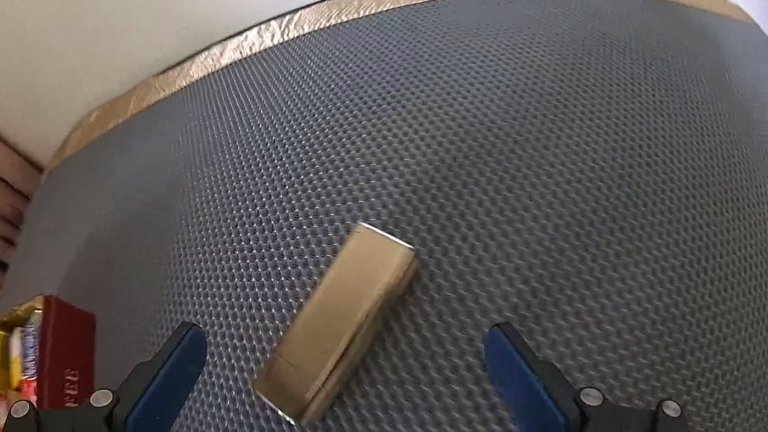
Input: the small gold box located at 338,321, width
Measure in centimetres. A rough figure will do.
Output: Just about 3 centimetres.
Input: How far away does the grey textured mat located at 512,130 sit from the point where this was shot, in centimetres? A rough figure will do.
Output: Roughly 16 centimetres.
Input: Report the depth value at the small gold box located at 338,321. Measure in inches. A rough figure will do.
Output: About 5 inches from the camera.
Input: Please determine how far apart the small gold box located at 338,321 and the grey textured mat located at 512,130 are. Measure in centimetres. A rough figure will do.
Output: Roughly 14 centimetres.
